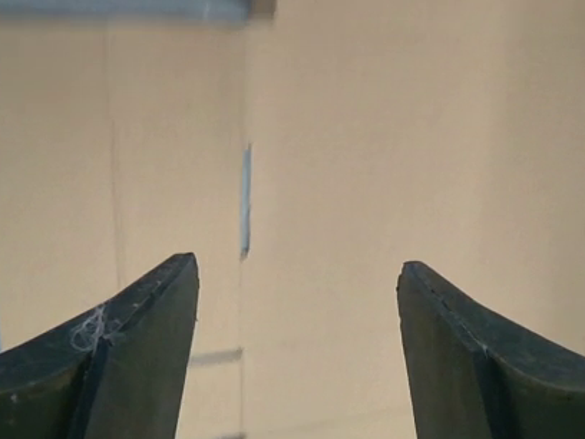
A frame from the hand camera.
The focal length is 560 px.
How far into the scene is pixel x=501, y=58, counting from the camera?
315 mm from the camera.
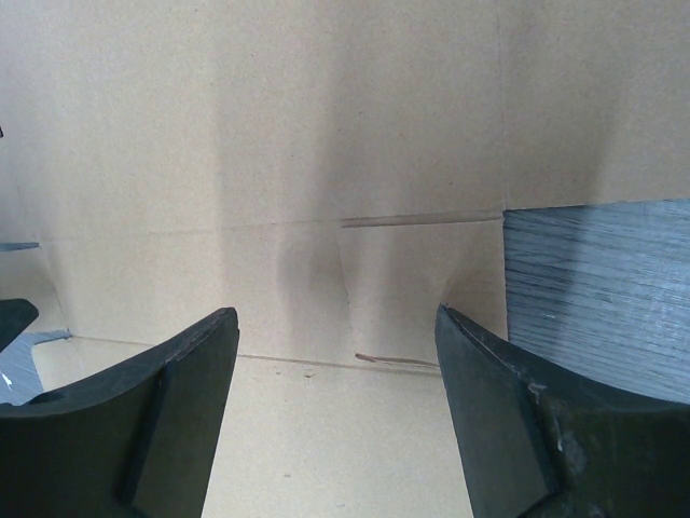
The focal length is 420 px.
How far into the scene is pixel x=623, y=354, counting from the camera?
129 mm from the camera.
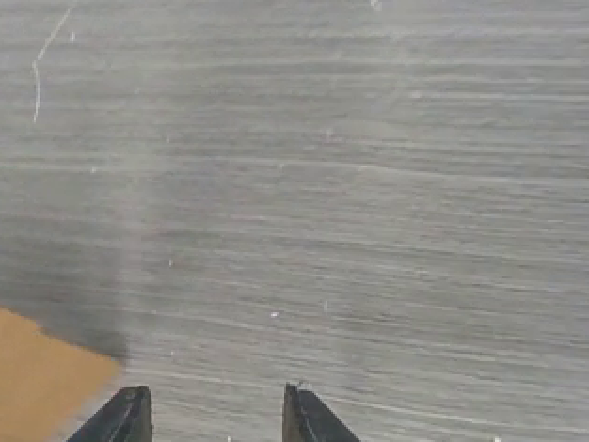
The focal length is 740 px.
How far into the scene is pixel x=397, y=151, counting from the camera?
316 mm from the camera.
